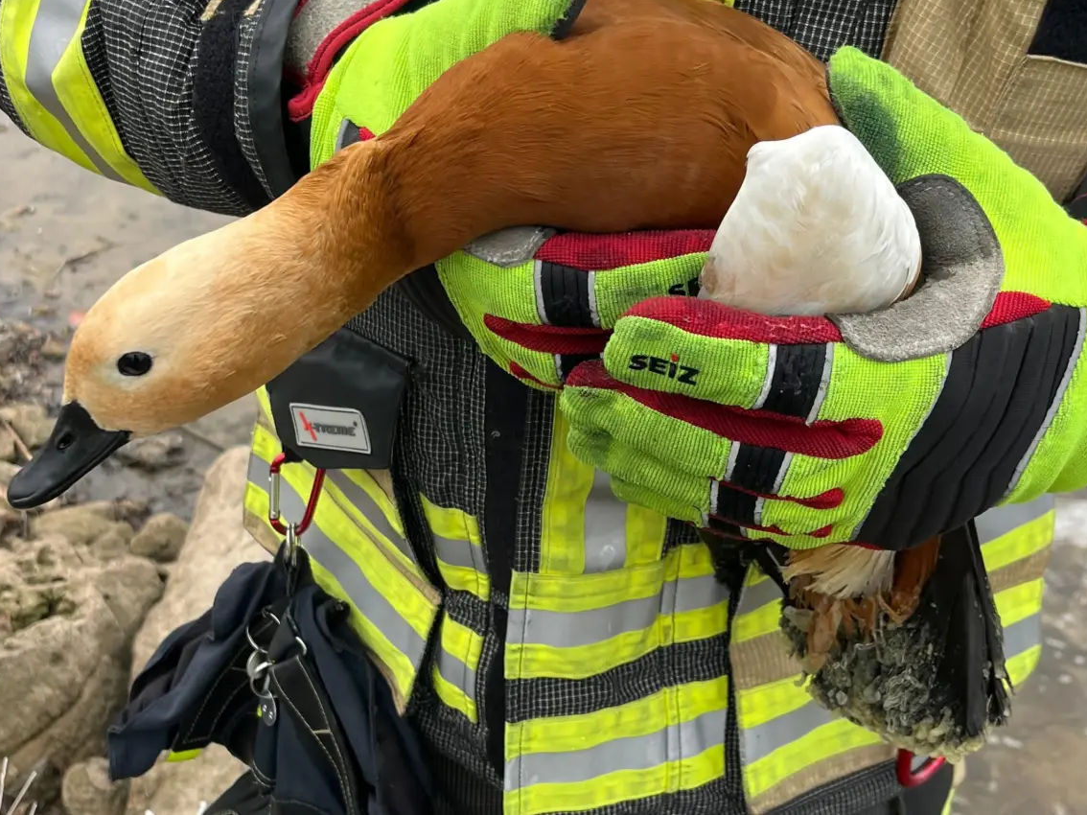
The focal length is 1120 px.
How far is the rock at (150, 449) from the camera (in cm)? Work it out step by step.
Endpoints: (116, 456), (184, 440)
Real span ≈ 20.5 cm
Span in pixels = sqrt((184 - 116)^2 + (456 - 440)^2) = 70 px
Distance = focal length * real span / span in pixels = 1120 * 20.5 / 70 = 328.0 cm
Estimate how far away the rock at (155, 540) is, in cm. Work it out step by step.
Endpoints: (133, 536), (179, 551)
Real span ≈ 12.7 cm
Span in pixels = sqrt((179 - 133)^2 + (551 - 536)^2) = 48 px
Distance = focal length * real span / span in pixels = 1120 * 12.7 / 48 = 296.3 cm
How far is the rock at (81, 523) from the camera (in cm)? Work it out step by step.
Endpoints: (30, 533), (127, 523)
Real span ≈ 25.4 cm
Span in pixels = sqrt((127 - 30)^2 + (533 - 523)^2) = 98 px
Distance = focal length * real span / span in pixels = 1120 * 25.4 / 98 = 290.3 cm
